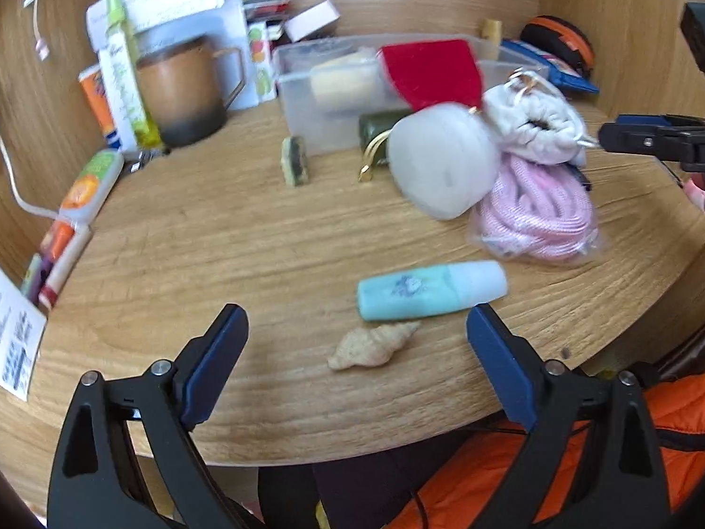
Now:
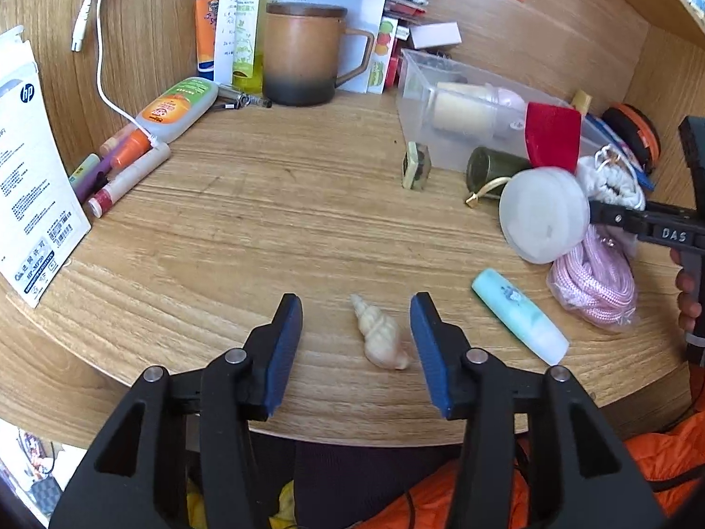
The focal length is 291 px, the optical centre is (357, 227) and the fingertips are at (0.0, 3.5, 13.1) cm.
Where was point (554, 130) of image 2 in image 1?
[430, 65]
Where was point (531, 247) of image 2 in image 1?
[437, 202]
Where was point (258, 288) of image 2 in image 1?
[162, 332]
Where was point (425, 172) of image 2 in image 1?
[303, 163]
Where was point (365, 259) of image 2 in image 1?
[247, 275]
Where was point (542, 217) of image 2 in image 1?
[435, 165]
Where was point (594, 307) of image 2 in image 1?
[541, 246]
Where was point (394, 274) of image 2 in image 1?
[278, 282]
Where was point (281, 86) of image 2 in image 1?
[174, 130]
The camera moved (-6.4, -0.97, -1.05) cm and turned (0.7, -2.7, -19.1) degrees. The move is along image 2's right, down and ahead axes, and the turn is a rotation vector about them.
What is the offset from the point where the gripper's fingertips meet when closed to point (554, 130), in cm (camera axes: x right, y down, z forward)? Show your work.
In image 1: (430, 65)
Lens distortion: too large to triangulate
Depth by eye ≈ 18.5 cm
Right of the camera ≈ 15.8 cm
Down from the camera ≈ -7.8 cm
Offset = (right, down, depth) - fingertips = (15.8, -7.8, 18.5) - (0.0, 3.5, 13.1) = (15.8, -11.3, 5.4) cm
Between the fingers? no
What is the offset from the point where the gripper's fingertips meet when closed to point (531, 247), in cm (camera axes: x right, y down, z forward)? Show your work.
In image 1: (437, 202)
Lens distortion: too large to triangulate
Depth by eye ≈ 17.4 cm
Right of the camera ≈ 11.9 cm
Down from the camera ≈ 1.4 cm
Offset = (right, down, depth) - fingertips = (11.9, 1.4, 17.4) - (0.0, 3.5, 13.1) = (11.9, -2.1, 4.3) cm
Between the fingers? no
